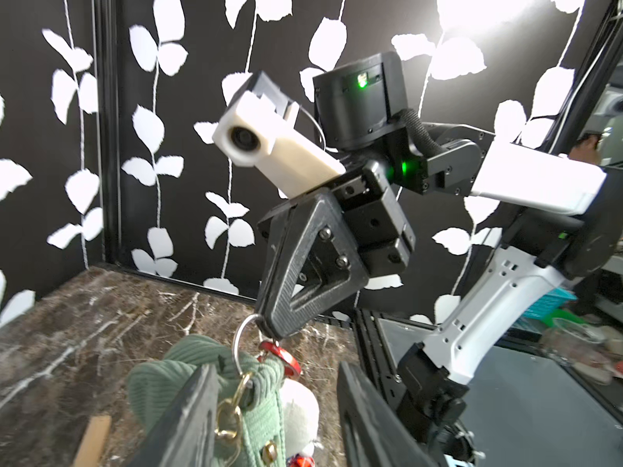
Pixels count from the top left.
Please give the three-axis offset from the jaws to the wooden block. Reply in plain English. The fingertips need to go 0.247 m left, 0.312 m down and 0.141 m forward.
